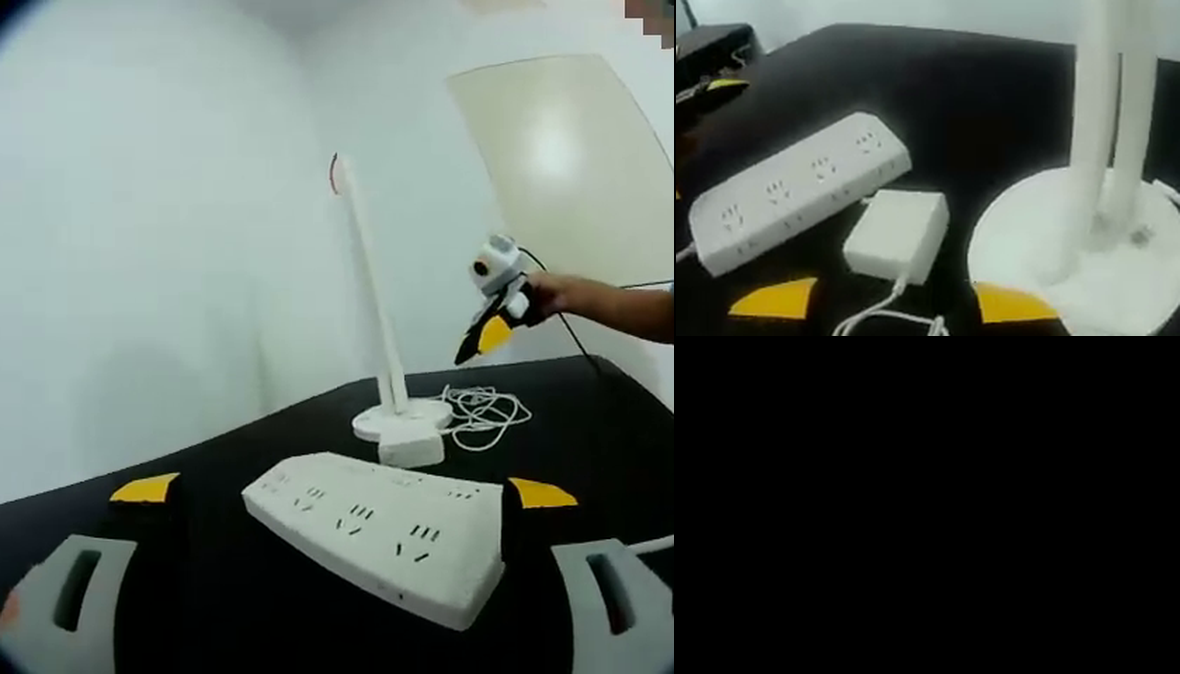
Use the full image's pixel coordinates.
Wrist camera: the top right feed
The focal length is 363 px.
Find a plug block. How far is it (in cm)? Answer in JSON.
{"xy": [896, 234], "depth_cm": 22.4}
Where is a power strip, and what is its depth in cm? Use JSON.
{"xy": [798, 191], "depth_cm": 28.4}
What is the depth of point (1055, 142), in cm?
29.6
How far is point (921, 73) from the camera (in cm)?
49.1
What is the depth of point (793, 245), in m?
0.27
